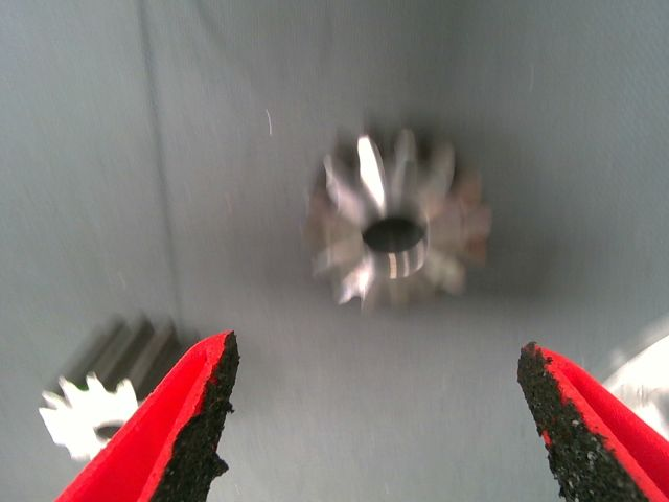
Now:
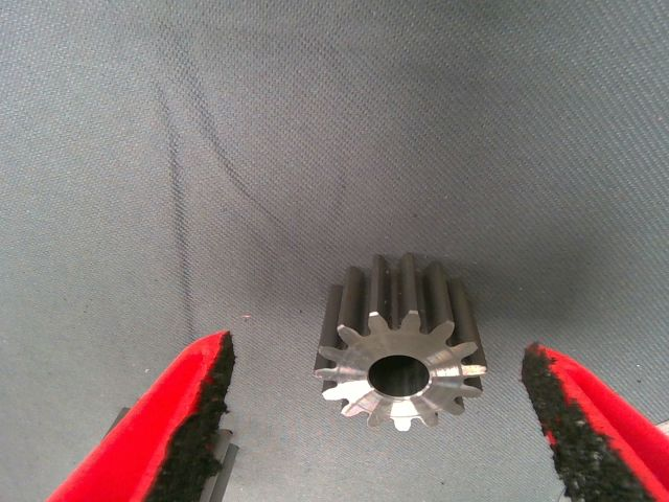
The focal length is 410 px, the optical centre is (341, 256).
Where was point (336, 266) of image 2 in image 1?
[324, 127]
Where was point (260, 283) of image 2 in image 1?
[242, 155]
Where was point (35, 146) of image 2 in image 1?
out of view
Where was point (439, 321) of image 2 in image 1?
[440, 147]
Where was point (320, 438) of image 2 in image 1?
[311, 354]
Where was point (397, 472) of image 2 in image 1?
[395, 392]
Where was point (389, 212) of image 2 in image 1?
[380, 54]
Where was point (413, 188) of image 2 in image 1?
[406, 22]
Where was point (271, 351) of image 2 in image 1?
[256, 244]
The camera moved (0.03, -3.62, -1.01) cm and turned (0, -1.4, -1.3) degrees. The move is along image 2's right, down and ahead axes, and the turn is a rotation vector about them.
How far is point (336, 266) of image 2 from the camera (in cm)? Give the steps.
Match in image 1: (324, 127)
Lens distortion: small
Corrected for the turn = (324, 127) rotated by (0, 1.4, 1.3) degrees = (337, 127)
Disparity in y = 127 - 266 = -139 px
Pixels from centre = 127 - 256 = -129 px
Depth = (focal length · move down - pixels from centre · move ahead) / disparity = (410 · (-3.62) - (-129) · (-1.01)) / (-139) = (-1484.2 - 130.29) / (-139) = -1614.49 / (-139) = 11.6 cm
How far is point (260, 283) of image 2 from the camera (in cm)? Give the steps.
Match in image 1: (242, 155)
Lens distortion: small
Corrected for the turn = (242, 155) rotated by (0, 1.4, 1.3) degrees = (255, 153)
Disparity in y = 153 - 283 = -130 px
Pixels from centre = 153 - 256 = -103 px
Depth = (focal length · move down - pixels from centre · move ahead) / disparity = (410 · (-3.62) - (-103) · (-1.01)) / (-130) = (-1484.2 - 104.03) / (-130) = -1588.23 / (-130) = 12.2 cm
